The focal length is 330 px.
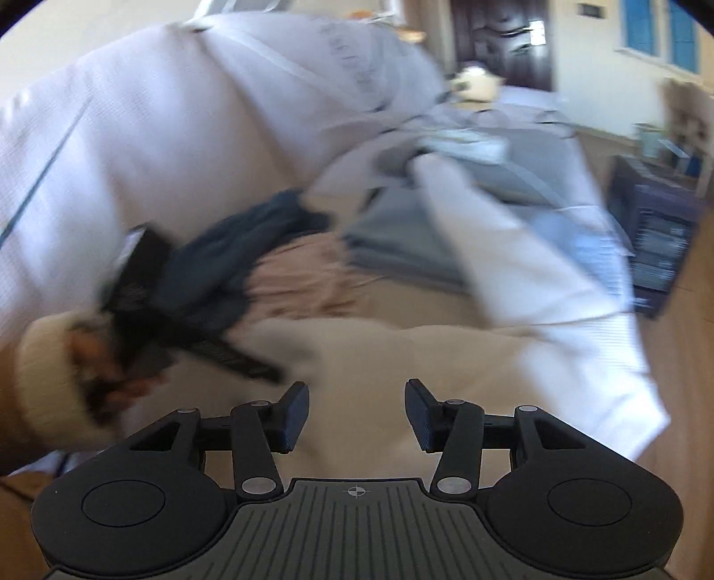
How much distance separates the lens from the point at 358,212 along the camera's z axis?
556 mm

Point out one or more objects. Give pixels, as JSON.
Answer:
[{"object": "dark box", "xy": [656, 241]}, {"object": "cream sleeve", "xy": [49, 370]}]

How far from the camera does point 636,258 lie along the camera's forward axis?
2.149 ft

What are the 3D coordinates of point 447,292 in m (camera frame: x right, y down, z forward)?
(0.100, -0.018, 0.369)

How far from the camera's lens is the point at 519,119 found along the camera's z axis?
1037mm

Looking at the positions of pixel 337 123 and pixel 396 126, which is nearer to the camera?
pixel 337 123

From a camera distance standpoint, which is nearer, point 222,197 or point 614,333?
point 614,333

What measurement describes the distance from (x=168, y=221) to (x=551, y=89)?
3.465m

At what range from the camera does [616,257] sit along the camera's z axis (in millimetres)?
291

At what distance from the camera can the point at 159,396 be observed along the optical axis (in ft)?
1.131

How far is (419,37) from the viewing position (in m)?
1.169

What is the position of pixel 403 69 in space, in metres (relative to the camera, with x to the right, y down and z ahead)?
(0.174, -0.938, 1.062)

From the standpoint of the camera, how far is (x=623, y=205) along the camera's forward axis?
0.645 metres

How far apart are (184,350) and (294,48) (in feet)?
2.684

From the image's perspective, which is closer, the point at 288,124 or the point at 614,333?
the point at 614,333

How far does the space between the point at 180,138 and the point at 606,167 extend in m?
2.377

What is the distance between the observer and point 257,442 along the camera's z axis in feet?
0.236

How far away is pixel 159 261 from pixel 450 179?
0.339 meters
